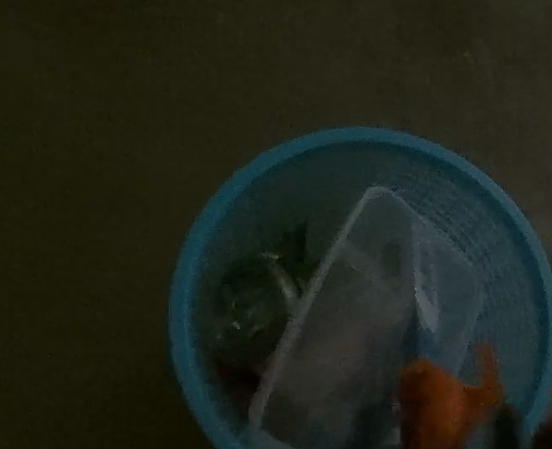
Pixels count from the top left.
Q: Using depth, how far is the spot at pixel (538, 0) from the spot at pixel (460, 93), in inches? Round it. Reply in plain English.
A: From the spot at pixel (538, 0) to the spot at pixel (460, 93) it is 7 inches.
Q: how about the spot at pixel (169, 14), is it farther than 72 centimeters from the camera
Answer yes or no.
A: No.
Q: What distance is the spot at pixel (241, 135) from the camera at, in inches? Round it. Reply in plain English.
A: The spot at pixel (241, 135) has a depth from the camera of 14 inches.
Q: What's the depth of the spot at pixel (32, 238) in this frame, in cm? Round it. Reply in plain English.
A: The distance from the camera to the spot at pixel (32, 238) is 32 centimeters.
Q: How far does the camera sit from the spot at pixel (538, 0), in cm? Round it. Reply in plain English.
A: From the viewpoint of this photo, the spot at pixel (538, 0) is 45 centimeters away.
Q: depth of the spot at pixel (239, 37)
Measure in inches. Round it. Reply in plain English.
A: The depth of the spot at pixel (239, 37) is 15 inches.
